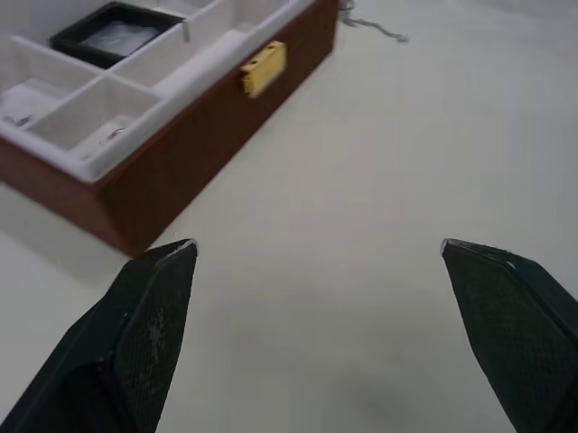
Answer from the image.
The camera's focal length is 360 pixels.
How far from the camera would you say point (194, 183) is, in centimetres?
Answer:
18.9 cm
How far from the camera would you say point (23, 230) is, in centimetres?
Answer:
17.8 cm
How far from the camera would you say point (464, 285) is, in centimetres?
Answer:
9.0 cm
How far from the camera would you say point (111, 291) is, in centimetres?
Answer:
6.6 cm
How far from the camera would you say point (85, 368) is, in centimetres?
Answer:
5.4 cm
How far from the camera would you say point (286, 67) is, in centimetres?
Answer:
23.1 cm
